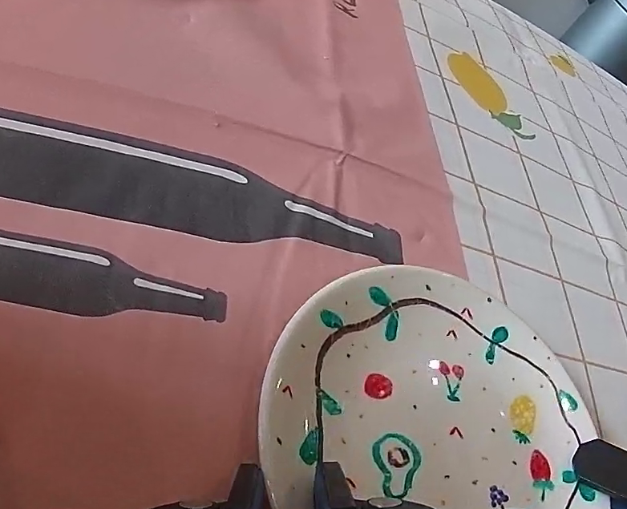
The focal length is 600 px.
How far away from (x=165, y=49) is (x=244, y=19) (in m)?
0.06

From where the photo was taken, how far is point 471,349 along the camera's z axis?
221 mm

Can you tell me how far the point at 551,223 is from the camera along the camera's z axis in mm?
330

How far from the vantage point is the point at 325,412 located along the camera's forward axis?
18.0cm

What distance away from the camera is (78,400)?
156mm

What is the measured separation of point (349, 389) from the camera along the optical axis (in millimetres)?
190

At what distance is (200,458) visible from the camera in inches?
6.39

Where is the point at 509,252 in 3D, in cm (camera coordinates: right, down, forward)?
(9.9, -0.3, 29.3)

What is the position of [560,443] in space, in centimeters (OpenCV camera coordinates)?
(9.7, 7.1, 21.2)

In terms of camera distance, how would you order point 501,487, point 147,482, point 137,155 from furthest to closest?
point 137,155, point 501,487, point 147,482

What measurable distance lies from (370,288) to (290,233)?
40 mm

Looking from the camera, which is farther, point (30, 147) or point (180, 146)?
point (180, 146)

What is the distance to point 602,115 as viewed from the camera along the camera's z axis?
0.49 m

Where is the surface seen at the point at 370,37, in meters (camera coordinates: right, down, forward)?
(0.036, -0.138, 0.360)

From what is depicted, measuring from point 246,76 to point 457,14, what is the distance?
259mm

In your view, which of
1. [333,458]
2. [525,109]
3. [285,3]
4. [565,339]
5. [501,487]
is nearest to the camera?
[333,458]

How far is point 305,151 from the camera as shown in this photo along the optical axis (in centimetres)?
26.3

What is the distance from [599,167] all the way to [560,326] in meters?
0.20

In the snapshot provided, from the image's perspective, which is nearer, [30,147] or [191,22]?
[30,147]

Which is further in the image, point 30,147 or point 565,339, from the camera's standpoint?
point 565,339

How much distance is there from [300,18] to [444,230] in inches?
6.16

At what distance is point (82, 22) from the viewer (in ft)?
0.83

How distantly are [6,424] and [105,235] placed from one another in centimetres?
7.3
